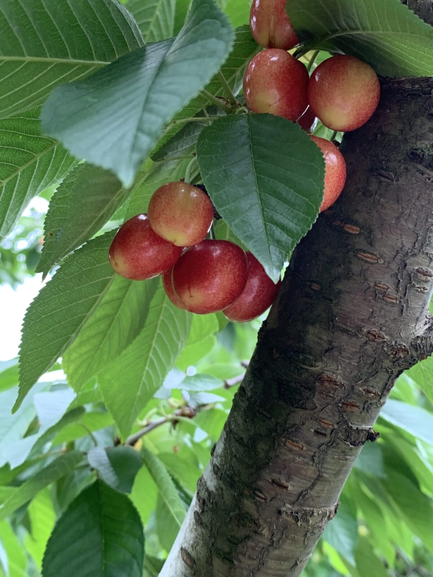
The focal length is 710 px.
### What gripper opening do I need for the cherry at 210,276, in inches? Round it.
About 1 inch

### Looking at this photo, is the green leaf at 63,310 or the small twig at 168,419 farther from where the picture was taken?
The small twig

